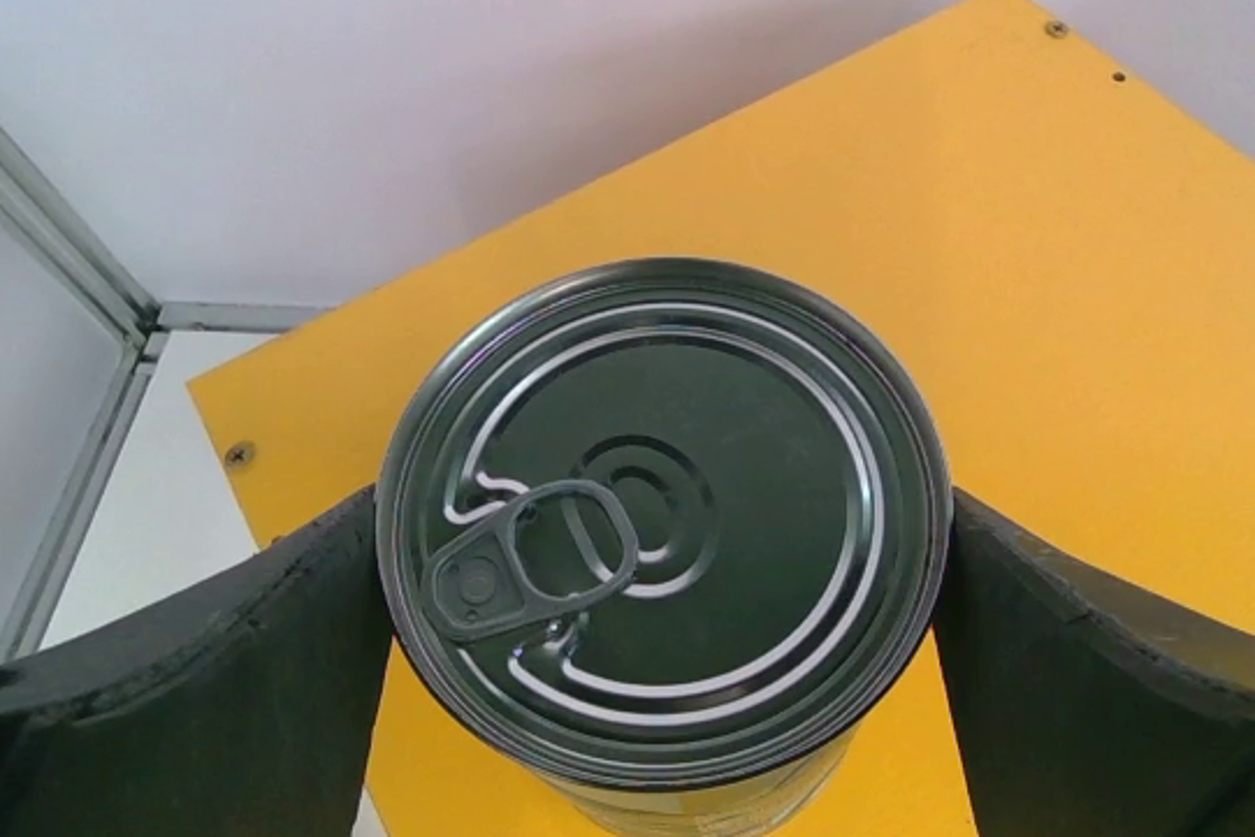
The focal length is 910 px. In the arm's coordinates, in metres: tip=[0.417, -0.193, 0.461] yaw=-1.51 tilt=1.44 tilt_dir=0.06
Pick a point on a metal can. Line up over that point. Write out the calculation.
Metal can: at (664, 522)
Spot straight below the gripper: (664, 510)
Error right in the picture ≈ 0.000 m
Error up in the picture ≈ -0.007 m
Picture right, in the arm's axes = (cos(yaw), sin(yaw)) = (cos(-1.51), sin(-1.51)) = (0.061, -0.998)
Picture up, in the arm's axes = (-sin(yaw), cos(yaw)) = (0.998, 0.061)
Move = error right × picture right + error up × picture up = 0.000 × (0.061, -0.998) + (-0.007) × (0.998, 0.061) = (-0.007, 0.000) m
Goal = tip + move = (0.417, -0.193) + (-0.007, 0.000) = (0.410, -0.193) m
Distance to move = √((-0.007)² + 0.000²) = 0.007 m
Lined up before the move (within 0.02 m)? 0.007 < 0.02, so yes
